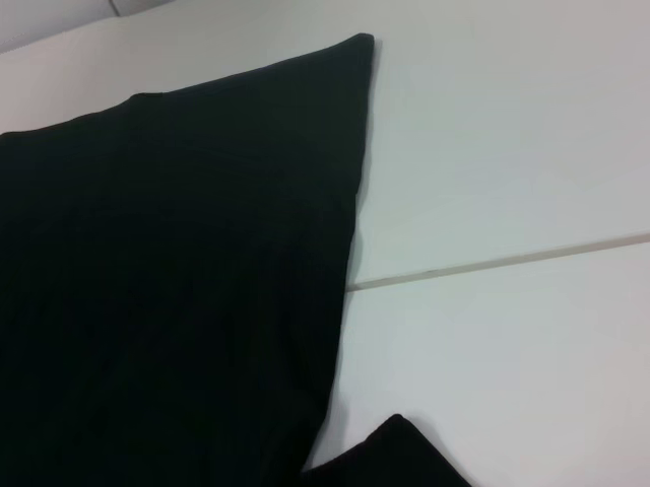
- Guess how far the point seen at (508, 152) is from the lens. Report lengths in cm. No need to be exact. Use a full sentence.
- Along the camera's viewing axis, the point seen at (508, 152) is 38 centimetres out.
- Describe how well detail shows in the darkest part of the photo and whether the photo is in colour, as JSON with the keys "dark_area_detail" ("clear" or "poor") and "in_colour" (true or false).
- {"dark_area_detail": "poor", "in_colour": true}
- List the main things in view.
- dark fabric, black pointed shape at the bottom edge, white surface with a seam
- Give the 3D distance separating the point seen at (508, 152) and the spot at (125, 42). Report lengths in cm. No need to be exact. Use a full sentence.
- Between the point seen at (508, 152) and the spot at (125, 42), the distance is 57 centimetres.
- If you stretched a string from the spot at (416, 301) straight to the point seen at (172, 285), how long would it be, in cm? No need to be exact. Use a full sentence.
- distance from the spot at (416, 301) to the point seen at (172, 285) is roughly 16 centimetres
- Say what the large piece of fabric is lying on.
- a pale, smooth surface with a seam
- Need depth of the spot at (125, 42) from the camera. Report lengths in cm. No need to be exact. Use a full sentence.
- The spot at (125, 42) lies at roughly 77 centimetres from the camera.
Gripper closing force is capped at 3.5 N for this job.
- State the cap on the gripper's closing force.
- 3.5 N
